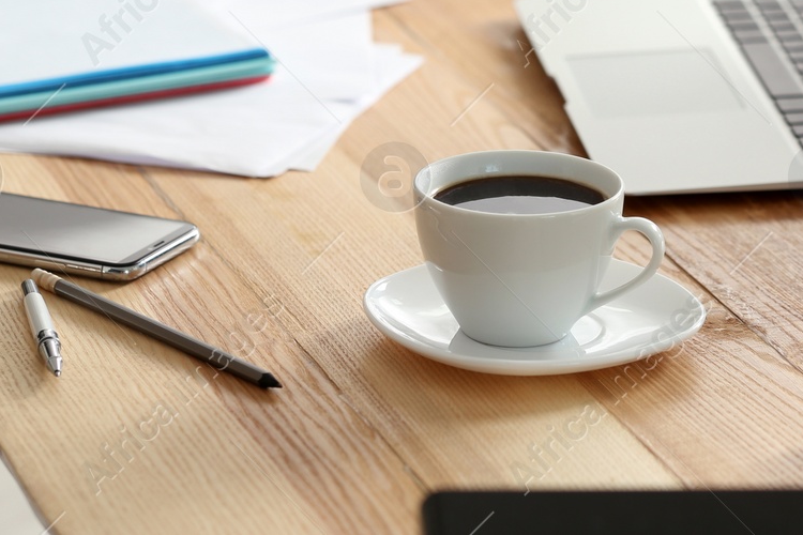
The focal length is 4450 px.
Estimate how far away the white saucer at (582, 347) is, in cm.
192.5
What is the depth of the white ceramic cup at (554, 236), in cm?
189.7
